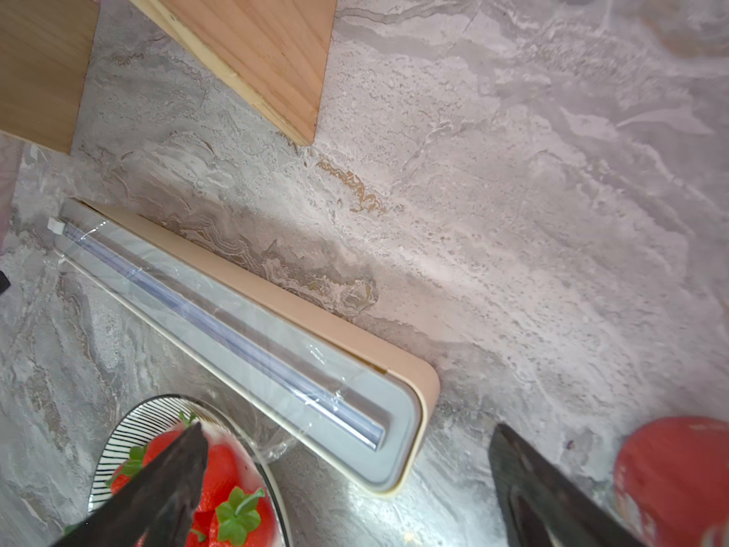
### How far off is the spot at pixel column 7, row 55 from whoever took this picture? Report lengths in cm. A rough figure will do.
32 cm

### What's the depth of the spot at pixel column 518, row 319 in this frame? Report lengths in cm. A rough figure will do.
19 cm

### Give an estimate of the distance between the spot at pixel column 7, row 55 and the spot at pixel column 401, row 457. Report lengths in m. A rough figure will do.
0.56 m

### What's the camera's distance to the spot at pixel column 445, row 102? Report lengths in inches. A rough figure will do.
8 in

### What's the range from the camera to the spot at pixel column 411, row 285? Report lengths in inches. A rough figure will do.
8 in

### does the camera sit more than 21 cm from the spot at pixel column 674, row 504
nope

